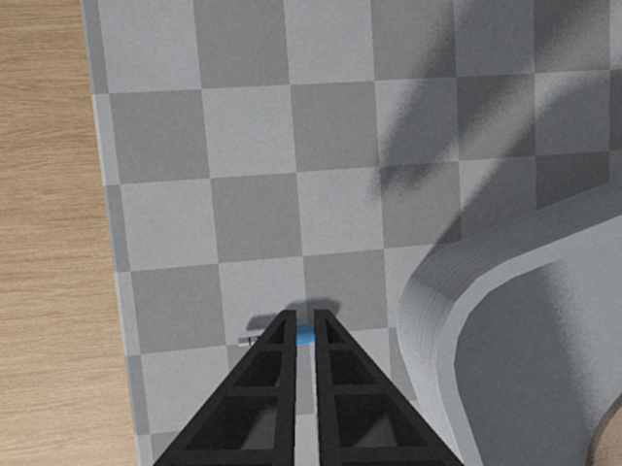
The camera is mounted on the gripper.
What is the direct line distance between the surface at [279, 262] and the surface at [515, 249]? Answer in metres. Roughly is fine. 0.09 m
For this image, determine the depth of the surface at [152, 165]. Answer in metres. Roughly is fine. 0.16 m
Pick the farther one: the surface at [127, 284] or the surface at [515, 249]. the surface at [127, 284]
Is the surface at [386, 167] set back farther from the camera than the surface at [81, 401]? no
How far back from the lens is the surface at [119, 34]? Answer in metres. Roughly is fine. 0.15 m
